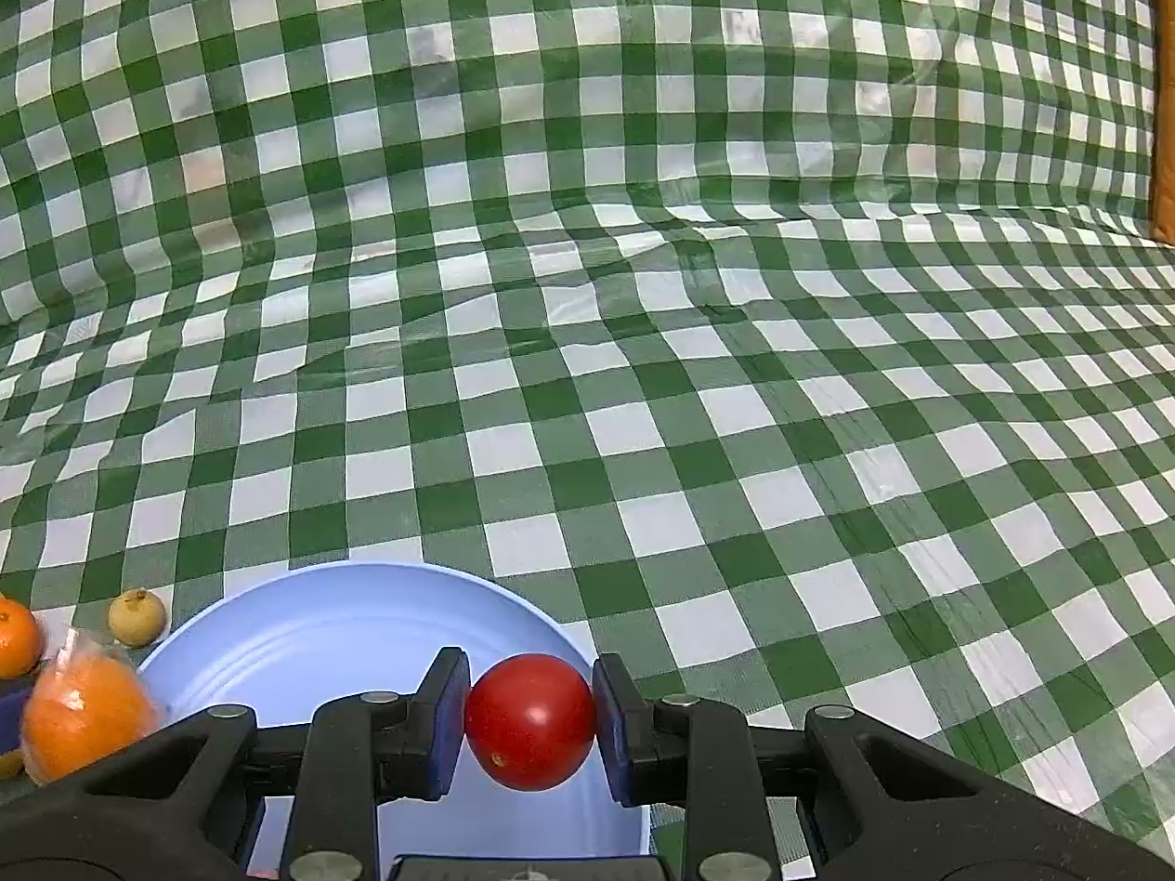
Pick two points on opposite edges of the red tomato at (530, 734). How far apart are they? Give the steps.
Actual span ≈ 2.8 cm
Edge pixels: (530, 653), (530, 791)
Apparent span = 791 - 653 = 138 px
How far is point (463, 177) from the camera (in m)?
0.496
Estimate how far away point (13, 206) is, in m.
0.408
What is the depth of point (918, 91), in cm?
47.2
